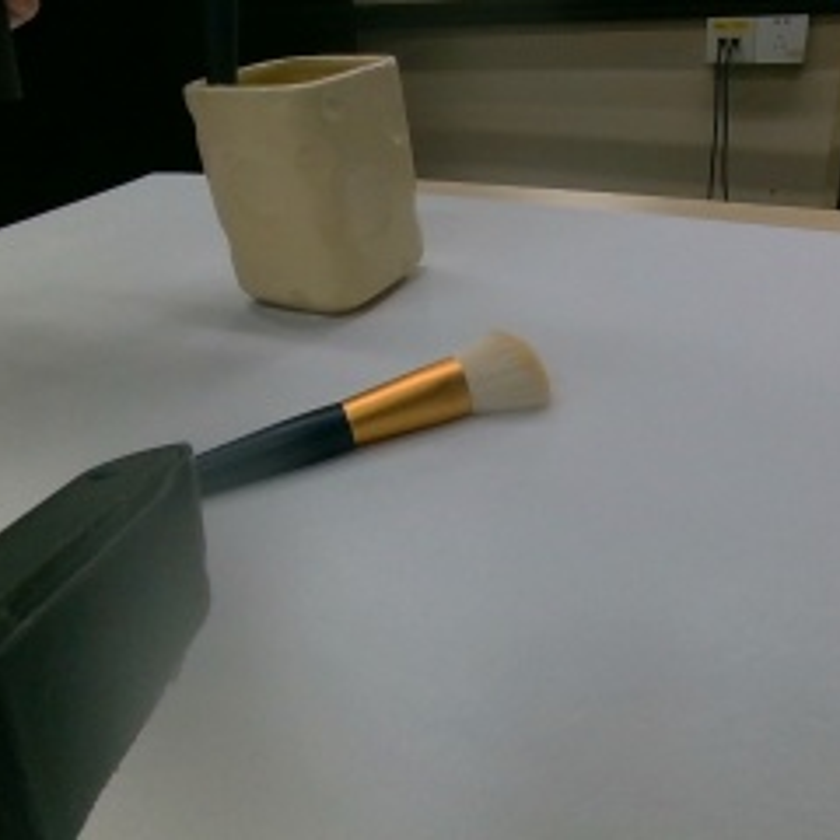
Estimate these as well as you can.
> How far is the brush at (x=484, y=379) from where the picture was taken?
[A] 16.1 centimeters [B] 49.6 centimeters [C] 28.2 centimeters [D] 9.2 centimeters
[C]
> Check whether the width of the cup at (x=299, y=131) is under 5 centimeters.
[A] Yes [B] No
[B]
